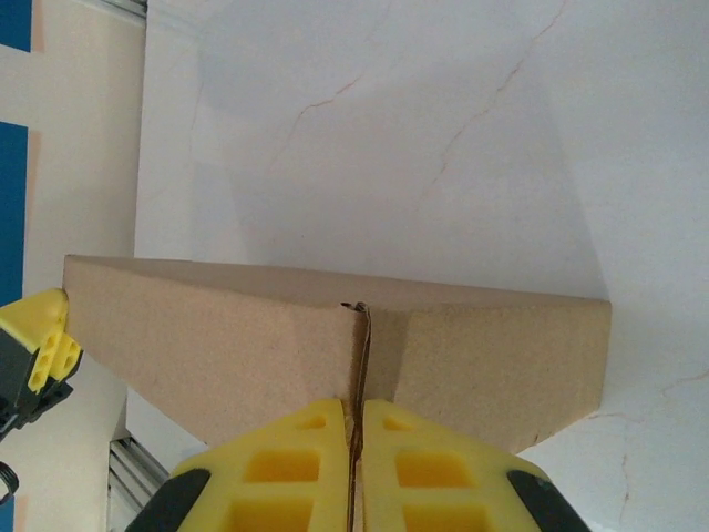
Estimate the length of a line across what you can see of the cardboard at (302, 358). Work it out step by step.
Real size ≈ 27.1 cm
Endpoints: (82, 345), (603, 378)
Size in the image = √((603 - 82)² + (378 - 345)²) = 522 px
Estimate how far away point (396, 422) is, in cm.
8.1
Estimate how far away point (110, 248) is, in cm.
70.3
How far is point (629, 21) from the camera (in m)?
0.194
